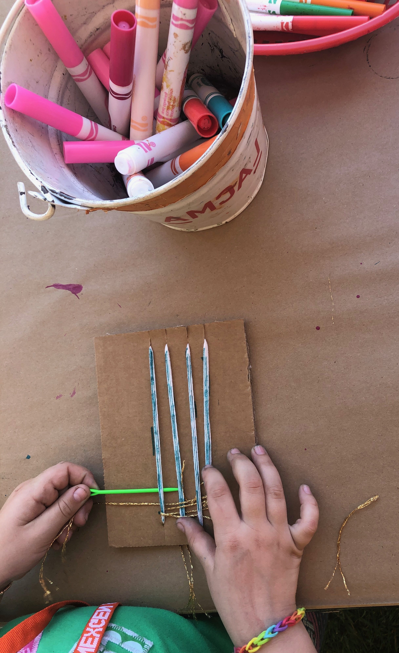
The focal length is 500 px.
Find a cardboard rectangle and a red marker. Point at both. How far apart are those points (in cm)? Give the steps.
Cardboard rectangle: at (138, 420), depth ~ 44.0 cm
Red marker: at (305, 23), depth ~ 40.3 cm
Difference across the image ~ 35.7 cm
Depth difference = 44.0 - 40.3 = 3.7 cm
Total distance = sqrt(difference across the image**2 + depth difference**2) = sqrt(35.7**2 + 3.7**2) = 35.9 cm
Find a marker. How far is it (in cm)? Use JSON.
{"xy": [121, 69], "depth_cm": 32.5}
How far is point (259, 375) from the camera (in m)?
0.430
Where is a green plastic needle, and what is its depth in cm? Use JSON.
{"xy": [130, 491], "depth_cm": 43.0}
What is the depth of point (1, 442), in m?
0.465
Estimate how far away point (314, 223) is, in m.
0.433
